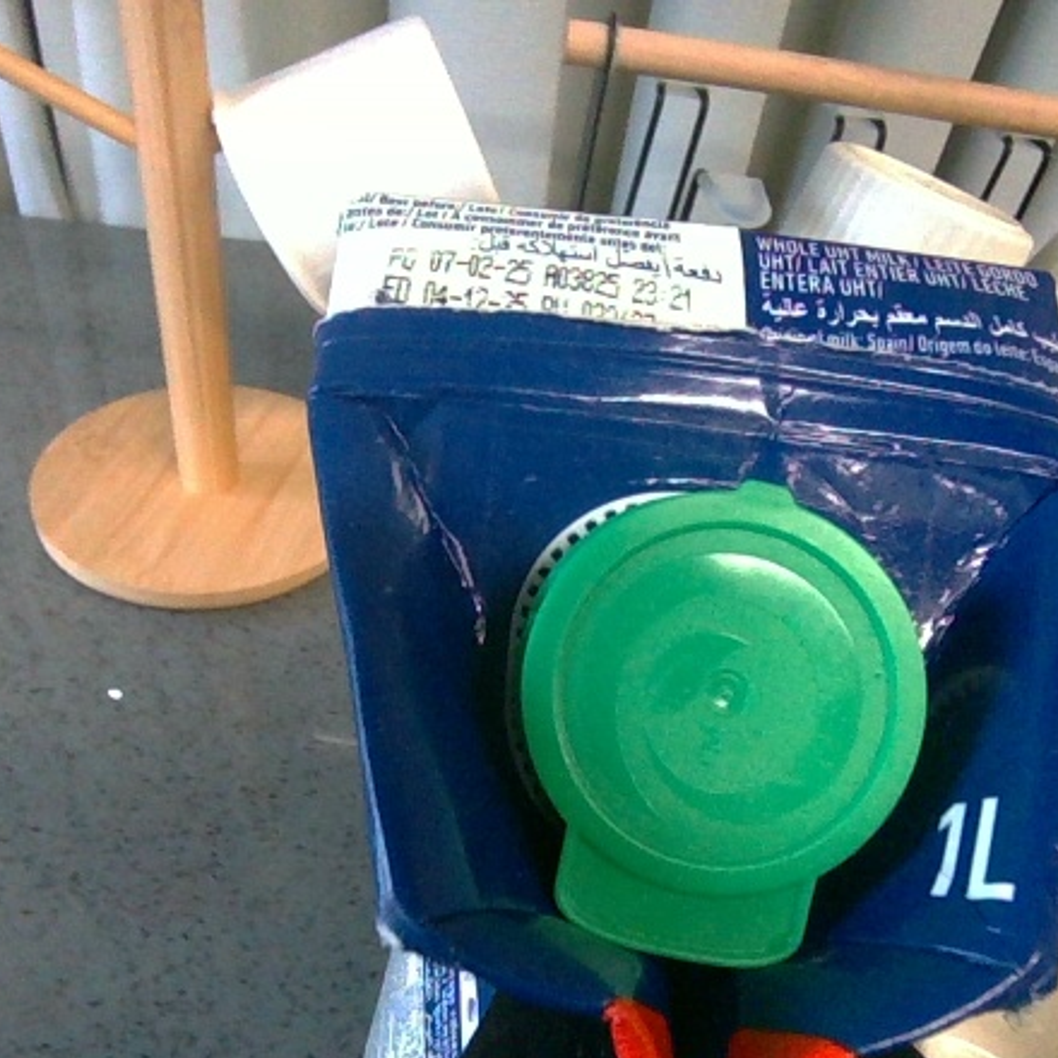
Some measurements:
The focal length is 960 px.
<question>How wide do my fingers need to spread to hold the green cap?</question>
<answer>3.0 centimetres</answer>
<question>Measure how far the wooden mug tree at (171,498) and the green cap at (722,662) are from each other.
(A) 16.9 centimetres (B) 63.3 centimetres (C) 32.7 centimetres</question>
<answer>(C) 32.7 centimetres</answer>
<question>Distance of the small white cup at (364,119) from the lens?
(A) 15.1 centimetres (B) 4.8 centimetres (C) 26.9 centimetres (D) 8.5 centimetres</question>
<answer>(C) 26.9 centimetres</answer>
